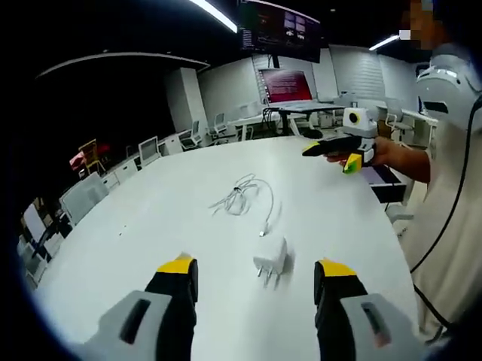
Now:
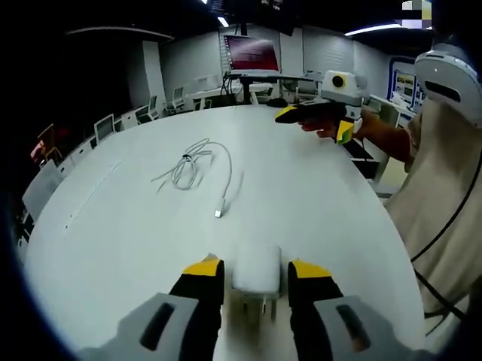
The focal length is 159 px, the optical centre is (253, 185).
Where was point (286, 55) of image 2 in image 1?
[319, 76]
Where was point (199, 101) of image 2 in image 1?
[241, 128]
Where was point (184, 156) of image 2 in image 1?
[235, 189]
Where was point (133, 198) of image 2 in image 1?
[191, 218]
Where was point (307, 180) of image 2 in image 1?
[332, 209]
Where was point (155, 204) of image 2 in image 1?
[211, 225]
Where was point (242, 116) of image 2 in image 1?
[282, 149]
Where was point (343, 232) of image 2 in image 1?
[353, 250]
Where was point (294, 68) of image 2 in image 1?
[328, 90]
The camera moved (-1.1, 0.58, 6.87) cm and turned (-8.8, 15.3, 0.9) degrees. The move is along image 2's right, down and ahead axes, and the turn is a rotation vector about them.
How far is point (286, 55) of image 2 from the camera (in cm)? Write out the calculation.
Match in image 1: (319, 76)
Lens distortion: too large to triangulate
Depth by eye ≈ 320.8 cm
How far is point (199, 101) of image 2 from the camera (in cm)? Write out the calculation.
Match in image 1: (241, 128)
Lens distortion: too large to triangulate
Depth by eye ≈ 201.4 cm
